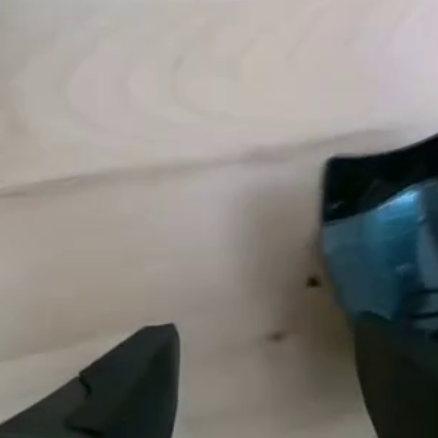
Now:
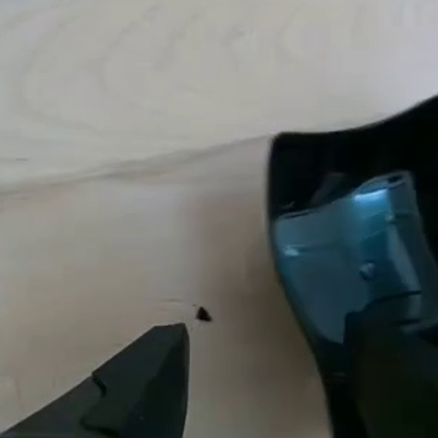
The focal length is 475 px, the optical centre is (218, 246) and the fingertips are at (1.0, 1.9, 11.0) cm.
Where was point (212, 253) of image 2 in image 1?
[272, 239]
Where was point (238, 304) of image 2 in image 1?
[295, 284]
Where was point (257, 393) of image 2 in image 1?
[313, 365]
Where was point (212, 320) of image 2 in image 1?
[272, 296]
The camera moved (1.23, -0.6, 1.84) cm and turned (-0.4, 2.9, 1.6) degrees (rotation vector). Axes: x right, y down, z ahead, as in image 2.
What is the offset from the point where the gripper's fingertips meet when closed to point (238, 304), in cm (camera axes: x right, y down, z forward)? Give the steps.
Match in image 1: (295, 284)
Lens distortion: small
Corrected for the turn = (295, 284) rotated by (0.4, -2.9, -1.6) degrees = (271, 279)
Disparity in x = 271 − 238 = 33 px
Pixels from centre = 271 − 218 = 53 px
Depth = (focal length × move right − pixels from centre × move ahead) / disparity = (475 × 1.23 − 53 × 1.84) / 33 = (584.25 − 97.52) / 33 = 486.73 / 33 = 14.7 cm
Right of the camera = (x − centre x) × depth / focal length = (238 − 218) × 14.7 / 475 = 0.6 cm
Down from the camera = (y − centre y) × depth / focal length = (304 − 246) × 14.7 / 475 = 1.8 cm
Offset = (right, down, depth) − fingertips = (0.6, 1.8, 14.7) − (1.0, 1.9, 11.0) = (-0.4, -0.1, 3.7) cm
Between the fingers? no
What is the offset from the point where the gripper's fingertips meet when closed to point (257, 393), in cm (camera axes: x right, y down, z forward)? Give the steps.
Match in image 1: (313, 365)
Lens distortion: small
Corrected for the turn = (313, 365) rotated by (0.4, -2.9, -1.6) degrees = (291, 358)
Disparity in y = 358 − 393 = -35 px
Pixels from centre = 358 − 246 = 112 px
Depth = (focal length × move down − pixels from centre × move ahead) / disparity = (475 × (-0.6) − 112 × 1.84) / (-35) = (-285 − 206.08) / (-35) = -491.08 / (-35) = 14.0 cm
Right of the camera = (x − centre x) × depth / focal length = (257 − 218) × 14.0 / 475 = 1.1 cm
Down from the camera = (y − centre y) × depth / focal length = (393 − 246) × 14.0 / 475 = 4.3 cm
Offset = (right, down, depth) − fingertips = (1.1, 4.3, 14.0) − (1.0, 1.9, 11.0) = (0.1, 2.4, 3.0) cm
Between the fingers? no
